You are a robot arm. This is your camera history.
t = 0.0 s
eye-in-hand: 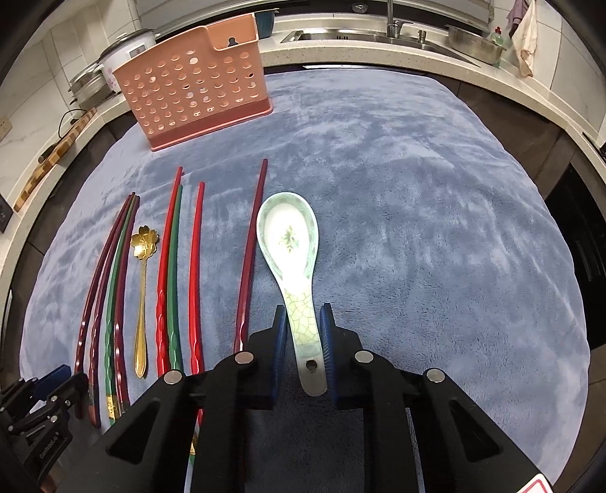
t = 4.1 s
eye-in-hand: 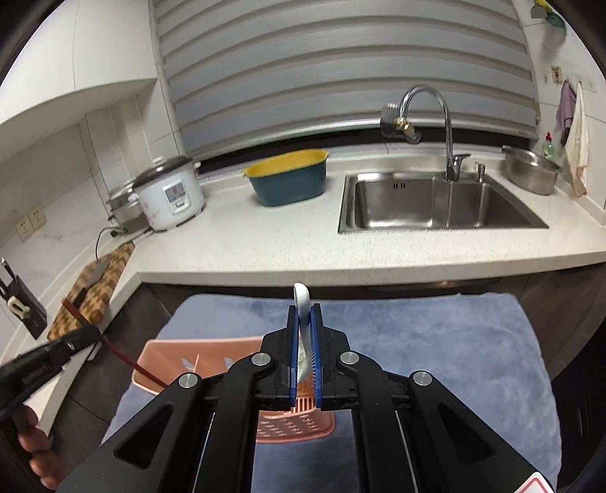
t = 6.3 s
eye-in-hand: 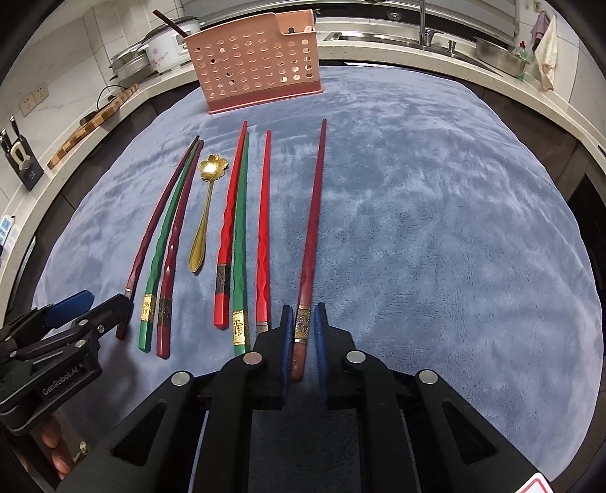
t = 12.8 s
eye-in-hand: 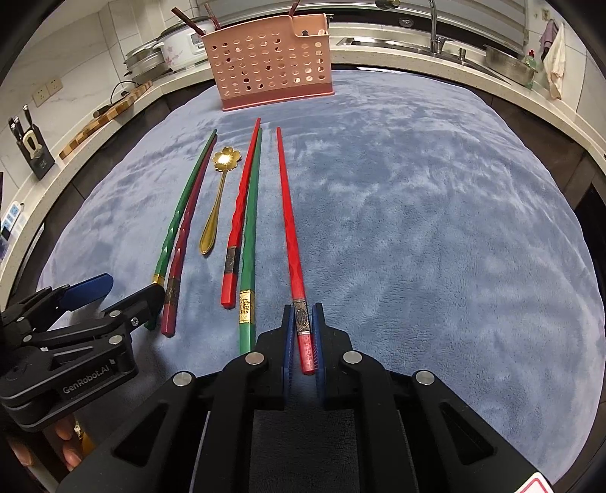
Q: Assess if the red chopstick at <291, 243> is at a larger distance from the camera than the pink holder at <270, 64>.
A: No.
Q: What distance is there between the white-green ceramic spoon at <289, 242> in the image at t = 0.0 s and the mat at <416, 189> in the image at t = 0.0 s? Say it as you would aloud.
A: Four inches.
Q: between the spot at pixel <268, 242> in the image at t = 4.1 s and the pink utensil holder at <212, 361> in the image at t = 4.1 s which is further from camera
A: The spot at pixel <268, 242> in the image at t = 4.1 s.
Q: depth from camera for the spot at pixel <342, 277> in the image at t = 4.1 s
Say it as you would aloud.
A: Sixteen inches.
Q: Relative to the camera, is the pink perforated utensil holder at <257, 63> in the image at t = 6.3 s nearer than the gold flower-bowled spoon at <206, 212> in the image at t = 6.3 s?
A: No.
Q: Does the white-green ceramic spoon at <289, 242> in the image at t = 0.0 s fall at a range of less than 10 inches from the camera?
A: Yes.
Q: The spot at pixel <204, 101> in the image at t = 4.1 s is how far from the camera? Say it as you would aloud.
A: Thirty-two inches.
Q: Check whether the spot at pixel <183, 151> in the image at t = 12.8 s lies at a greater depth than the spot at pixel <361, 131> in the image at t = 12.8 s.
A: Yes.
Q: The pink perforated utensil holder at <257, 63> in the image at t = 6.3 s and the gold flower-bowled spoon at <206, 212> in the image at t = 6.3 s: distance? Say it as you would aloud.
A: Ten inches.
